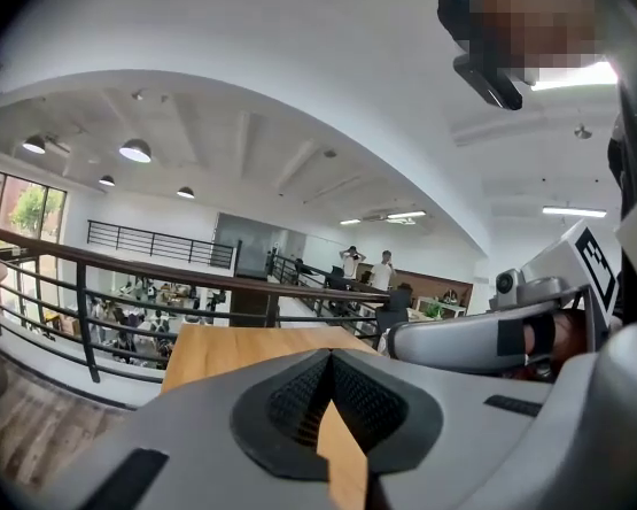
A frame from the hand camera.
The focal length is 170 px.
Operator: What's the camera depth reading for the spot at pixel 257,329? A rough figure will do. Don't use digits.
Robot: Three feet
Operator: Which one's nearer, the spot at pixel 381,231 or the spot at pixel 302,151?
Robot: The spot at pixel 302,151
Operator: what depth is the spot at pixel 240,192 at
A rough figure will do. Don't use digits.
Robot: Nineteen feet
